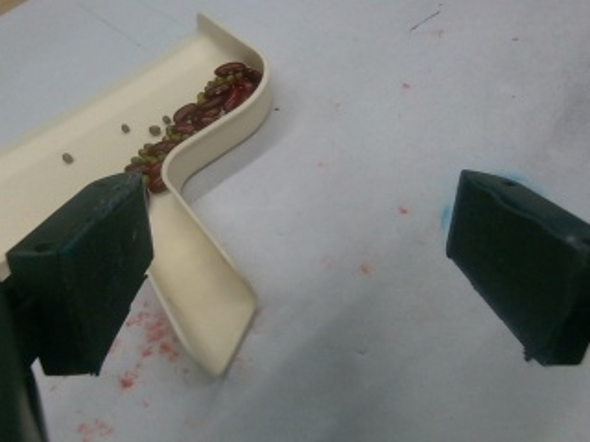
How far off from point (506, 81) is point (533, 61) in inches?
0.74

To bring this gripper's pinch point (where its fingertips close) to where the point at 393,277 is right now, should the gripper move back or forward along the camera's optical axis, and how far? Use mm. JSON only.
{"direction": "forward", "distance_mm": 36}

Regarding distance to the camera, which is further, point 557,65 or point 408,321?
point 557,65

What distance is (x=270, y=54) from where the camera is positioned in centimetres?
22.6

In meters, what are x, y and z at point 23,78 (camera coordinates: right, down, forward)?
(-0.181, -0.095, 0.258)

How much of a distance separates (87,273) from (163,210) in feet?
0.36

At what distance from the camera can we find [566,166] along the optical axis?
6.18 inches

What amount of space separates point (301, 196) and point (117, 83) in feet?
0.47

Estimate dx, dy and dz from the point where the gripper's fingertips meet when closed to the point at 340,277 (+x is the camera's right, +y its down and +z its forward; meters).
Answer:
(0.016, 0.025, 0.039)

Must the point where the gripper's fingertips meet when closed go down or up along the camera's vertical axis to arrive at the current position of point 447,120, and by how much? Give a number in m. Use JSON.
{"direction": "up", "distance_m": 0.040}

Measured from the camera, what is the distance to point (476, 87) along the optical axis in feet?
0.61

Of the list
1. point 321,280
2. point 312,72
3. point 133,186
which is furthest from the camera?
point 312,72

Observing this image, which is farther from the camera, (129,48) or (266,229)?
(129,48)

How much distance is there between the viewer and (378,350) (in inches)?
5.15

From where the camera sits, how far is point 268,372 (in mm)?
132

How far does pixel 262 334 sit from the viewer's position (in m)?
0.14

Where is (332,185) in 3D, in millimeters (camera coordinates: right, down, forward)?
(16, -15, 170)

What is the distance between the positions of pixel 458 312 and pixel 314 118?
109 millimetres

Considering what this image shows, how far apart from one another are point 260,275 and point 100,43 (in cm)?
21.7

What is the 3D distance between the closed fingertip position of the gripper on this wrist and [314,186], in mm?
64

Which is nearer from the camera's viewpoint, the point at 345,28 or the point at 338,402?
the point at 338,402

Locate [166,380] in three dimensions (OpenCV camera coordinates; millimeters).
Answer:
(-44, 55, 136)

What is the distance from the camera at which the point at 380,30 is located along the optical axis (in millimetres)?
222

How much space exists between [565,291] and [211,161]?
14.9 centimetres

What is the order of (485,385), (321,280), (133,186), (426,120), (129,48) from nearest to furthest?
(133,186)
(485,385)
(321,280)
(426,120)
(129,48)

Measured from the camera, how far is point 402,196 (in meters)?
0.16

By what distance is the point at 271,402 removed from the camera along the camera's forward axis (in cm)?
12.7
